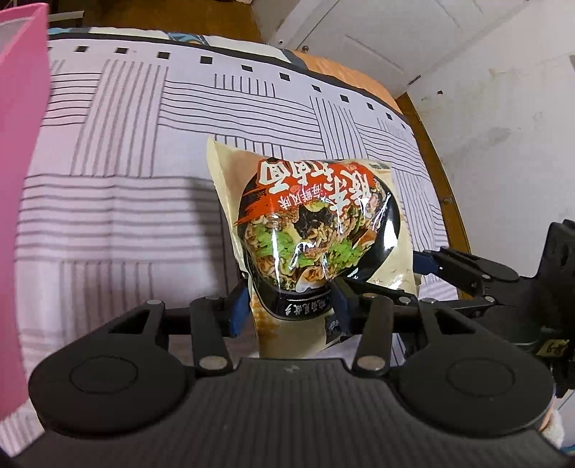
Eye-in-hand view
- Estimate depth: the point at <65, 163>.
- Somewhere near 16.1 cm.
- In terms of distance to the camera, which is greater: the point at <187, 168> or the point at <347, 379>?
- The more distant is the point at <187, 168>.
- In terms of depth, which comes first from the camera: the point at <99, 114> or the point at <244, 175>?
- Going with the point at <244, 175>.
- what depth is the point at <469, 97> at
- Maybe 109.8 cm.
